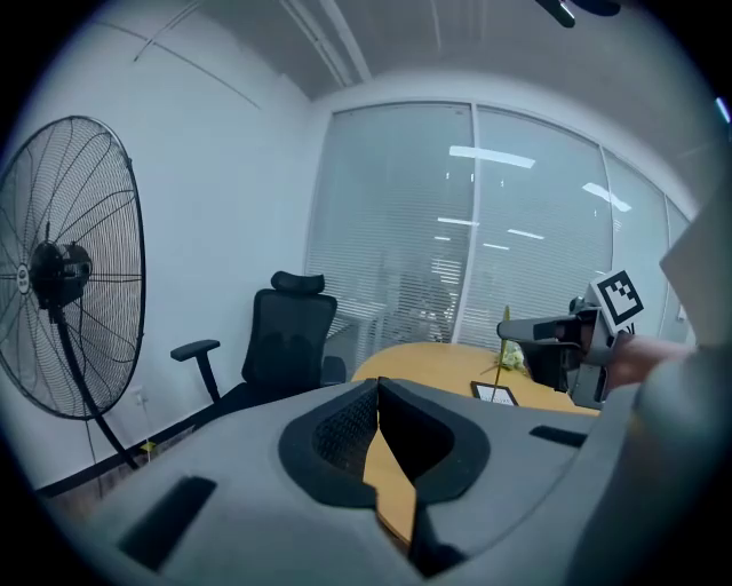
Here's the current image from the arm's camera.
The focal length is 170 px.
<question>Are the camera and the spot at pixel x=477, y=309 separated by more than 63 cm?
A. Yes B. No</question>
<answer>A</answer>
